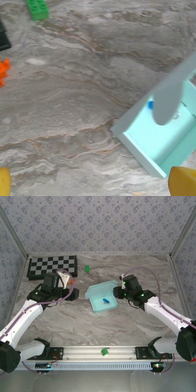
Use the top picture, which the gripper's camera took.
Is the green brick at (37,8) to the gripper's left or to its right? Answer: Left.
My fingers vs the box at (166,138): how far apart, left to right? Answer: 13.7 centimeters right, roughly.
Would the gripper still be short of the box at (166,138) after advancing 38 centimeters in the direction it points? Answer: no
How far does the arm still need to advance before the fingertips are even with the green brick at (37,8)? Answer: That'd be 30.6 centimeters.
